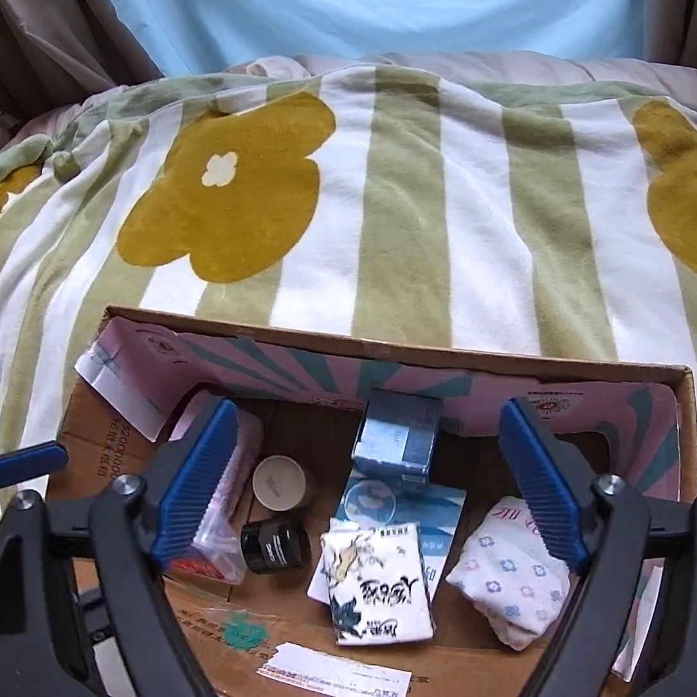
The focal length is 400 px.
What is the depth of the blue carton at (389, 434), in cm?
19.5
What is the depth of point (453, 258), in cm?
30.2
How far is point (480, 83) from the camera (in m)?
0.429
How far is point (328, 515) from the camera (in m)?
0.219
